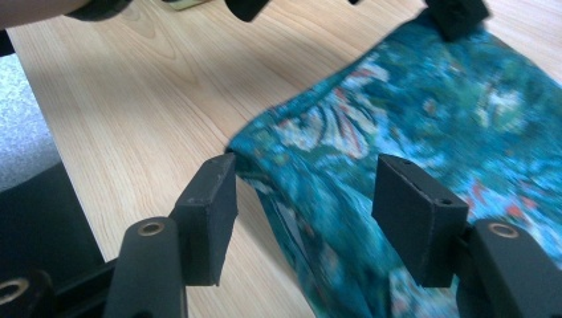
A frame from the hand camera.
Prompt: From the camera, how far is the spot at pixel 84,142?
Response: 0.181 m

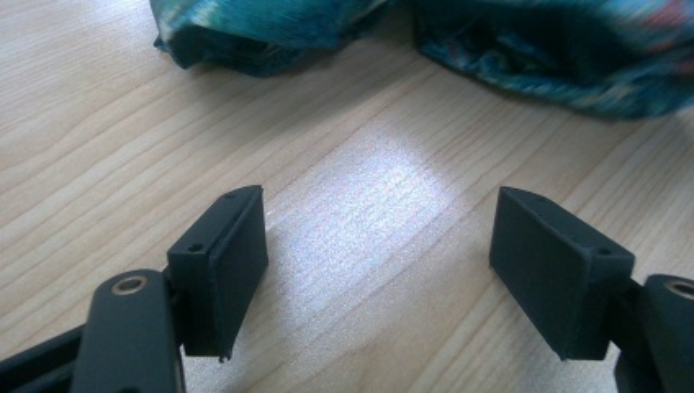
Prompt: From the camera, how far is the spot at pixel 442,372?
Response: 0.090 m

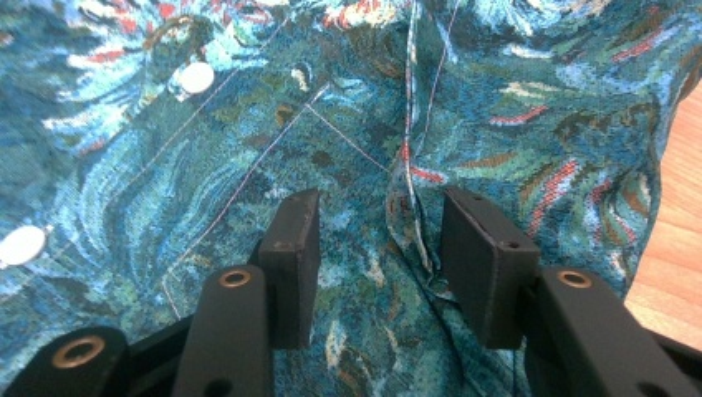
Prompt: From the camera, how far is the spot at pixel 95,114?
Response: 0.135 m

